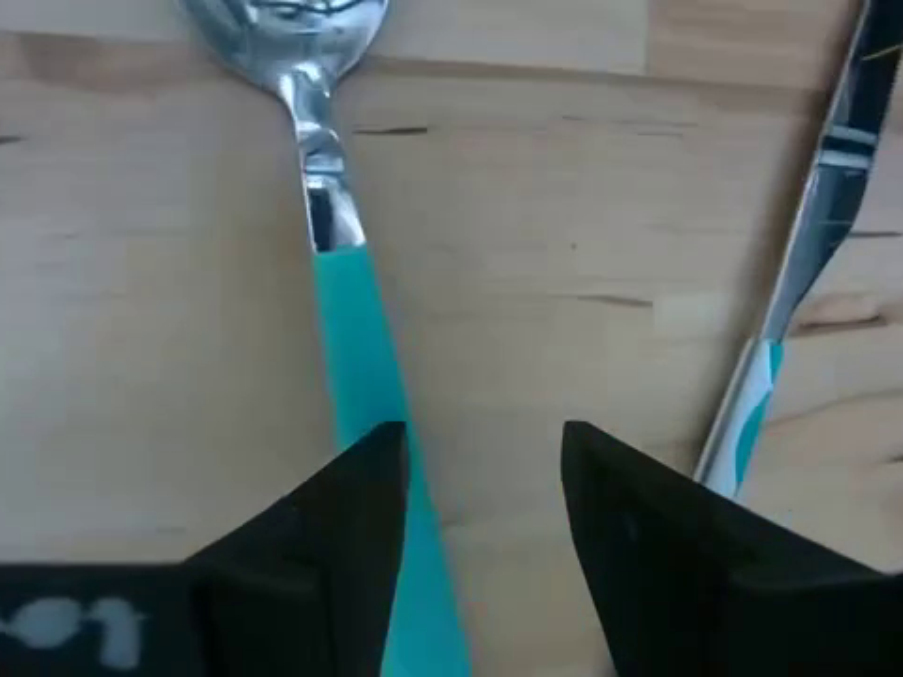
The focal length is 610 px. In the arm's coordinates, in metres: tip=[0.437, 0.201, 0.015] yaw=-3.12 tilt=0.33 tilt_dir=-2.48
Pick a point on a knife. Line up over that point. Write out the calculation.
Knife: at (843, 160)
Spot straight below the gripper: (460, 426)
Offset right in the picture ≈ 0.085 m
Offset up in the picture ≈ 0.055 m
Picture right, in the arm's axes = (cos(yaw), sin(yaw)) = (cos(-3.12), sin(-3.12)) = (-1.000, -0.022)
Picture up, in the arm's axes = (-sin(yaw), cos(yaw)) = (0.022, -1.000)
Move = offset right * picture right + offset up * picture up = 0.085 * (-1.000, -0.022) + 0.055 * (0.022, -1.000) = (-0.084, -0.057) m
New position = tip + move = (0.437, 0.201) + (-0.084, -0.057) = (0.353, 0.144) m
Length of the move = sqrt((-0.084)^2 + (-0.057)^2) = 0.102 m
Lined up to begin with (within 0.02 m)? 0.102 >= 0.02, so no
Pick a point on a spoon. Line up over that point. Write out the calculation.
Spoon: at (290, 44)
Spot straight below the gripper: (460, 426)
Offset right in the picture ≈ -0.032 m
Offset up in the picture ≈ 0.070 m
Picture right, in the arm's axes = (cos(yaw), sin(yaw)) = (cos(-3.12), sin(-3.12)) = (-1.000, -0.022)
Picture up, in the arm's axes = (-sin(yaw), cos(yaw)) = (0.022, -1.000)
Move = offset right * picture right + offset up * picture up = -0.032 * (-1.000, -0.022) + 0.070 * (0.022, -1.000) = (0.034, -0.069) m
New position = tip + move = (0.437, 0.201) + (0.034, -0.069) = (0.471, 0.132) m
Length of the move = sqrt(0.034^2 + (-0.069)^2) = 0.077 m
Lined up to begin with (within 0.02 m)? 0.077 >= 0.02, so no
